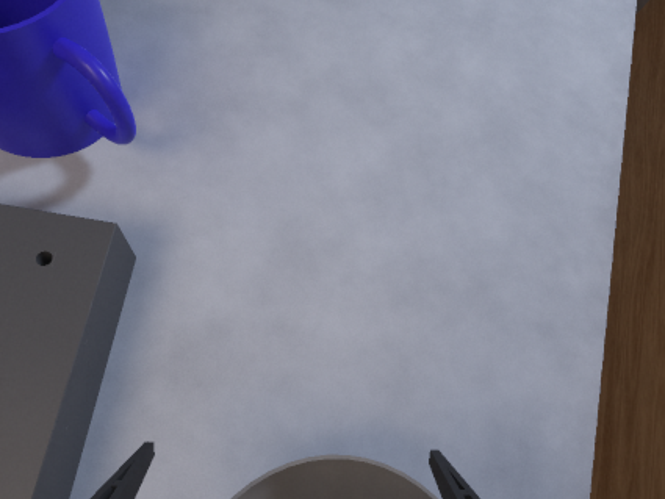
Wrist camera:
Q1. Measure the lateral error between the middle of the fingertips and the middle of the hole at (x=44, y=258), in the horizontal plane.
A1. 5.4 in

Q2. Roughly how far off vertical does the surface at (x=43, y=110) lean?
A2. 3 degrees

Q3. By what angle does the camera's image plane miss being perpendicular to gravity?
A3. 27 degrees

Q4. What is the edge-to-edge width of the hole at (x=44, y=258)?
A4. 0.3 in

